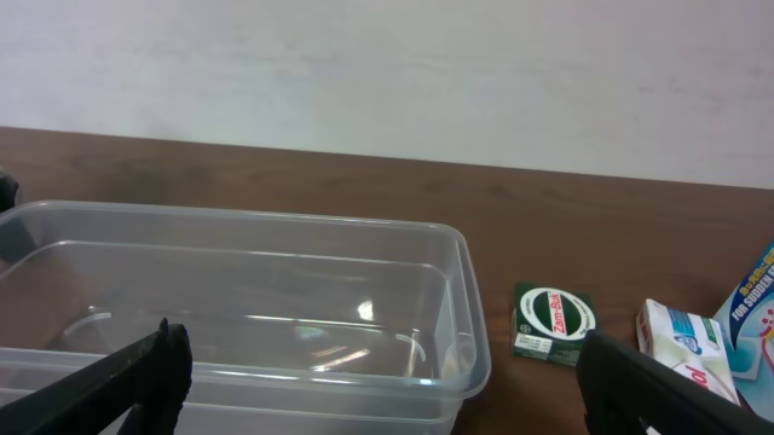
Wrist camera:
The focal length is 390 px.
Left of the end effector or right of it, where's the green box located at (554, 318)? Easy: right.
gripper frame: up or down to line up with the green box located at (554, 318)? Go down.
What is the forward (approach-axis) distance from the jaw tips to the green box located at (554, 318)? About 16.8 cm along the axis.
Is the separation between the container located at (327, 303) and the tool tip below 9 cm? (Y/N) N
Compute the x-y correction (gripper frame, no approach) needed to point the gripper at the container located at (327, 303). Move 4.5 cm left and 12.0 cm down.
